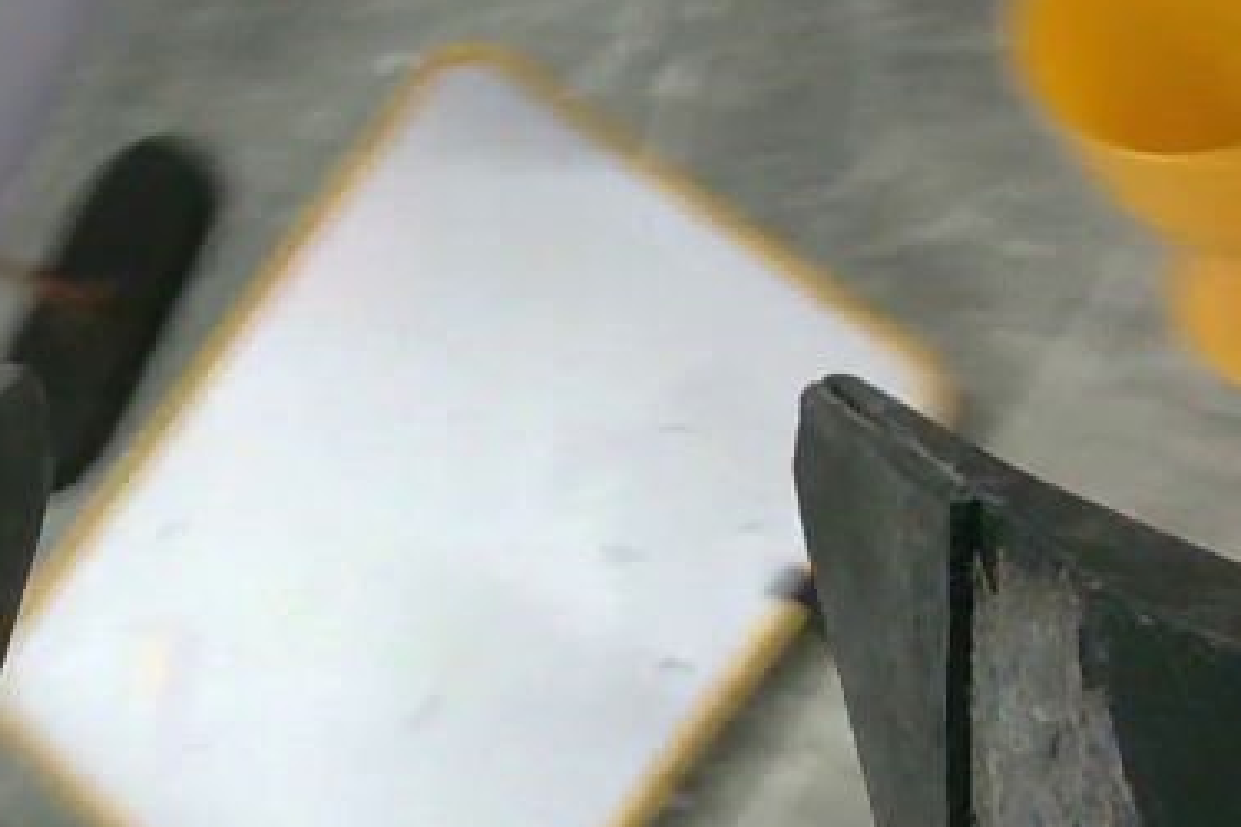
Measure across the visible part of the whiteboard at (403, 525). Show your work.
True size ≈ 21.3 cm
Endpoints: (196, 368), (697, 748)
Size in pixels = √((697 - 196)² + (748 - 368)²) = 629 px
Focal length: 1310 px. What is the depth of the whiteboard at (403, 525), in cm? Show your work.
Depth = focal length × true size / size in pixels = 1310 × 21.3 / 629 = 44.4 cm
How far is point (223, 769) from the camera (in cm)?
44.5
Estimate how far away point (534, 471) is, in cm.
43.9
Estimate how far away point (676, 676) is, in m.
0.42
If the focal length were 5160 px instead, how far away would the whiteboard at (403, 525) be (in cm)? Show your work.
Depth = focal length × true size / size in pixels = 5160 × 21.3 / 629 = 174.7 cm
